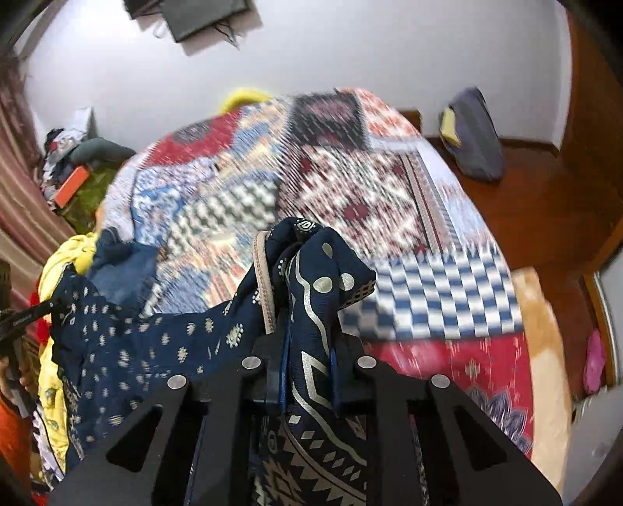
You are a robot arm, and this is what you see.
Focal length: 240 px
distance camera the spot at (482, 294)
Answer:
17.3cm.
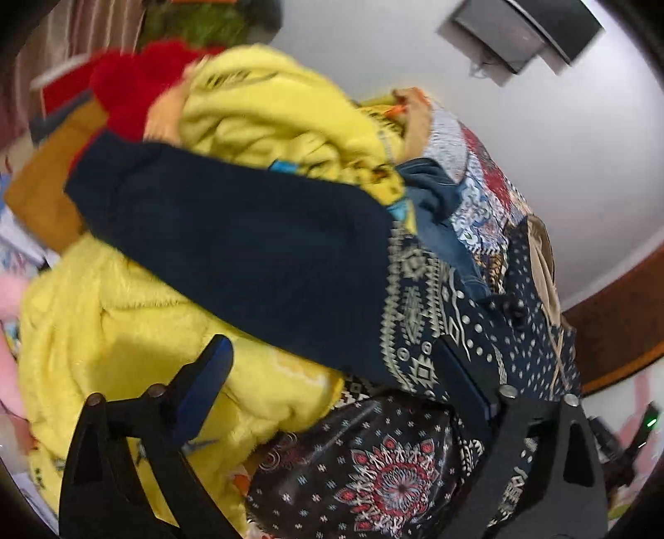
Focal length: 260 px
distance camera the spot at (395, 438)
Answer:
16.1cm.
